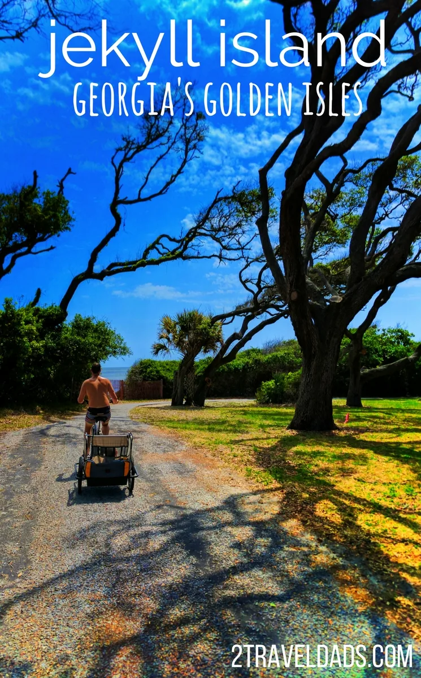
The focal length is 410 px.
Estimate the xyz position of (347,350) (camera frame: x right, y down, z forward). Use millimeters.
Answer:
(6860, 551, 20500)

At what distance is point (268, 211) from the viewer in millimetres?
11266

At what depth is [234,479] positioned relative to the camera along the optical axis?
6191 mm

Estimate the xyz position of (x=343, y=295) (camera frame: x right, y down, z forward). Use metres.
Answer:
(3.38, -1.10, 10.41)

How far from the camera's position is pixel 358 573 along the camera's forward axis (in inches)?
133

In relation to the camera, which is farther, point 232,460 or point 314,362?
point 314,362

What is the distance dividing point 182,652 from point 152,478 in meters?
3.87

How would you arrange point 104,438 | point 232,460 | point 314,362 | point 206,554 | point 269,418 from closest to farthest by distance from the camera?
point 206,554, point 104,438, point 232,460, point 314,362, point 269,418

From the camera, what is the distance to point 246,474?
6.47 metres

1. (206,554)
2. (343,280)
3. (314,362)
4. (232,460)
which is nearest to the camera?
(206,554)

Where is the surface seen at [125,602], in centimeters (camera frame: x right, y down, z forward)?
(-60, 188, 293)

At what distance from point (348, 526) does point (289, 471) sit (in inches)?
88.2

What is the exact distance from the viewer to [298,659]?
240 cm

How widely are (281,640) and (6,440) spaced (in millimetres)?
8502

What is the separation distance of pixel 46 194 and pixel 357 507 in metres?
19.1

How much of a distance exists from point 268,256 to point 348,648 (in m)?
9.29

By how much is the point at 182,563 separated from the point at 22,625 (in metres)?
1.28

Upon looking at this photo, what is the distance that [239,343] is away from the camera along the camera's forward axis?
20047 millimetres

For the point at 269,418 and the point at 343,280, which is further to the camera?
the point at 343,280

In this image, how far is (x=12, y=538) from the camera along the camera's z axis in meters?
4.08

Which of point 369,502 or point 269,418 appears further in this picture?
point 269,418

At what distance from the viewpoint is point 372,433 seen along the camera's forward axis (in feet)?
33.1

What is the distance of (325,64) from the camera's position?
25.5 ft
